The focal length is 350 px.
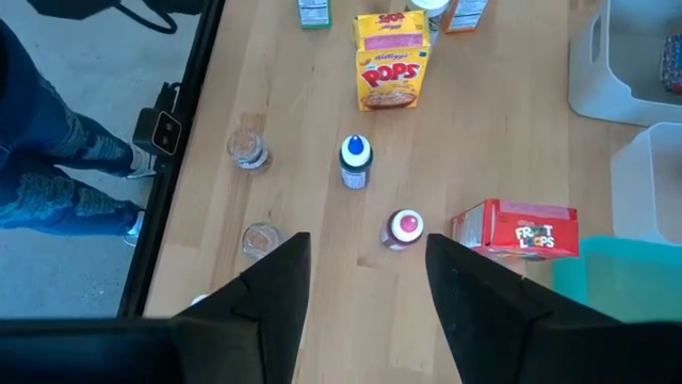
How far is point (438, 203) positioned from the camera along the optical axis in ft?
1.338

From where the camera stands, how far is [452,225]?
1.263ft

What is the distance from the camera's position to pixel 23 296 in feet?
4.041

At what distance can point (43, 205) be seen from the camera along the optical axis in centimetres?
79.1

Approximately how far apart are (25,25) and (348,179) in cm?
196.8

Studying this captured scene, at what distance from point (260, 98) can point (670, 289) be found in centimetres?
52.1

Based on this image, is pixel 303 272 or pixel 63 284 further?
pixel 63 284

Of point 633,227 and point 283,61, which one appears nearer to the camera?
point 633,227

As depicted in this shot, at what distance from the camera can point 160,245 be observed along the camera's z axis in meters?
0.418

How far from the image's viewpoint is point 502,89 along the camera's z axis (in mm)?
438

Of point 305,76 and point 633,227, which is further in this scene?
point 305,76

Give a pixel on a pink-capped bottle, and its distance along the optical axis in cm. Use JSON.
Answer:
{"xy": [405, 226], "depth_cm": 30.6}

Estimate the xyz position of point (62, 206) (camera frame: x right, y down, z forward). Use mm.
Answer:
(-684, 41, 845)

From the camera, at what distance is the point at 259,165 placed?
0.405 m

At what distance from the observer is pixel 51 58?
1.488m

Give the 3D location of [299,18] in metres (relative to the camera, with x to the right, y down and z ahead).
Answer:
(-0.055, -0.239, 0.480)

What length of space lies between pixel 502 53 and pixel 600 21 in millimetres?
104

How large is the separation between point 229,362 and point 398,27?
0.334 metres
